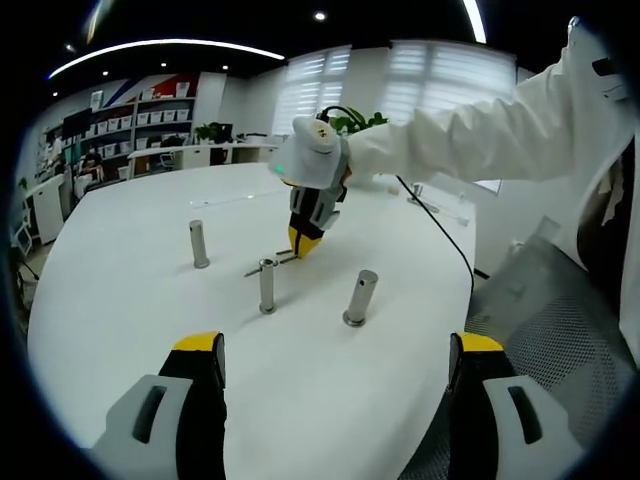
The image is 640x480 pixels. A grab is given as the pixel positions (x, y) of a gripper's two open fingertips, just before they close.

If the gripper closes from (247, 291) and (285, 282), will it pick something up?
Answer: Yes

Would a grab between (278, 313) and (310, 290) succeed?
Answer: No

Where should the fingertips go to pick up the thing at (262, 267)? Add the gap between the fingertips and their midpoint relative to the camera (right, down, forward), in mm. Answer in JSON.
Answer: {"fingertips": [[243, 282], [291, 291]], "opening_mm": 52, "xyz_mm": [-69, 44, 207]}

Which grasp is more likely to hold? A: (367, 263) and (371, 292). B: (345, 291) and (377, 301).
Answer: B

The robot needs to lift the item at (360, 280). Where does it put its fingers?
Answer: [[342, 291], [379, 304]]

